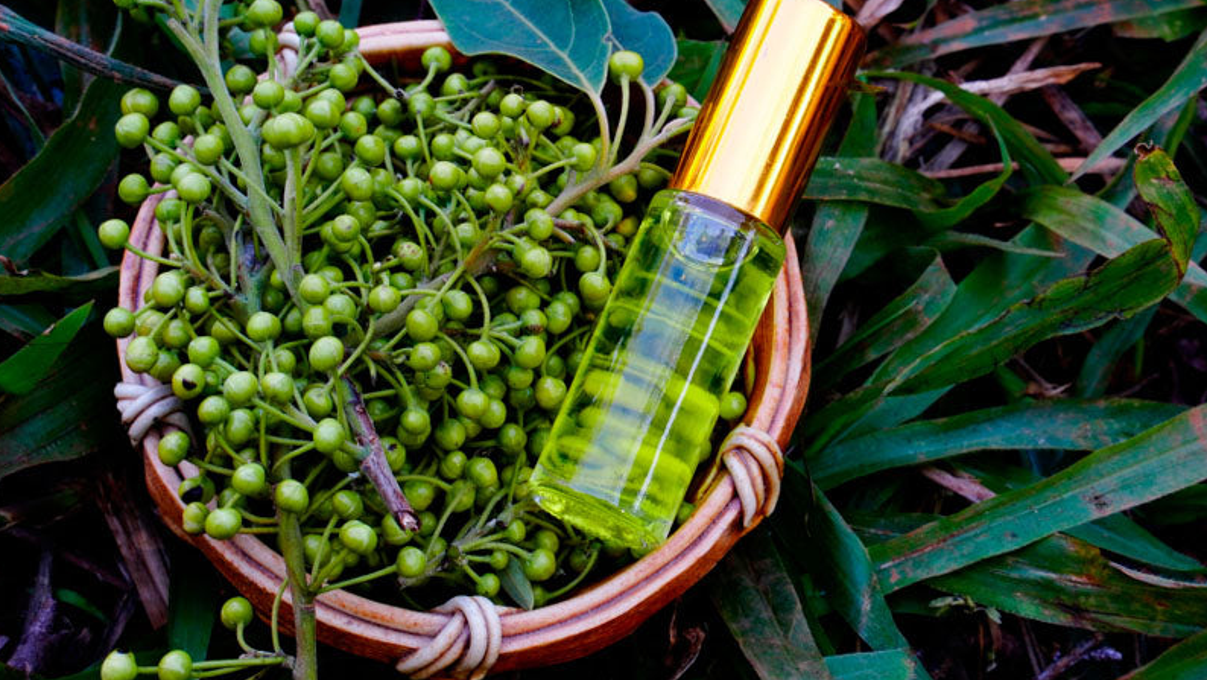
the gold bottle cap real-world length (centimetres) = 3.4
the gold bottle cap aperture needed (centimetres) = 1.8
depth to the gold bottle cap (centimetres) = 24.8
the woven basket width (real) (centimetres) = 9.6
